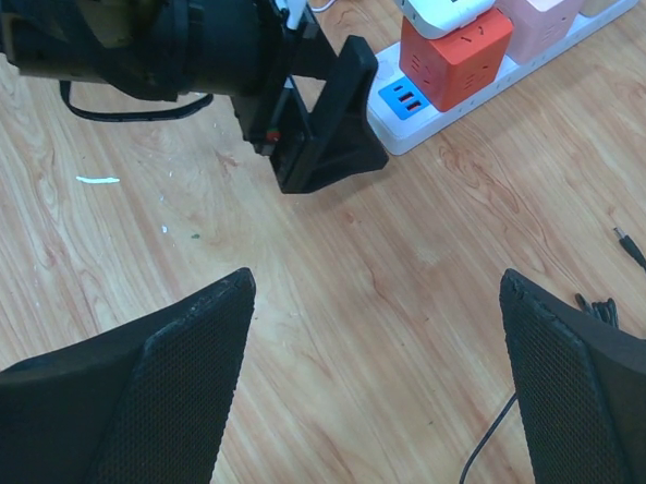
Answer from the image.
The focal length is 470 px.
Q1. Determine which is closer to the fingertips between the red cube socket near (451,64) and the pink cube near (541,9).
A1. The red cube socket.

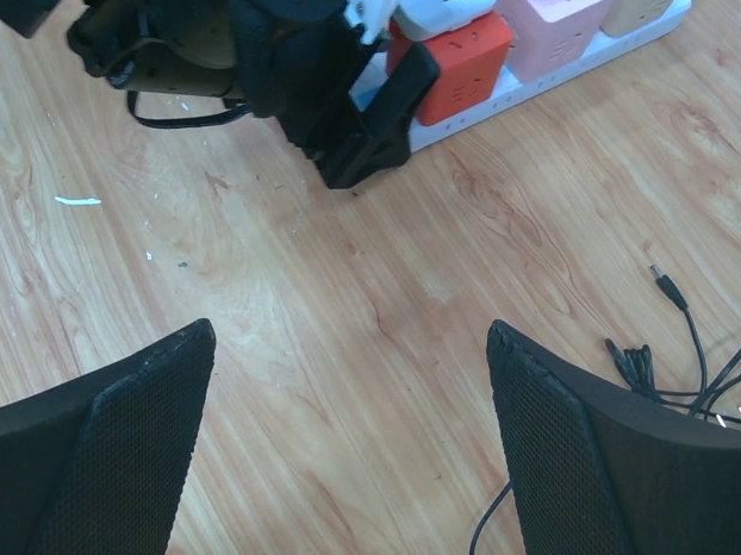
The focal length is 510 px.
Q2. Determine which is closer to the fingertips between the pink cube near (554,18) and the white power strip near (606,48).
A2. The pink cube.

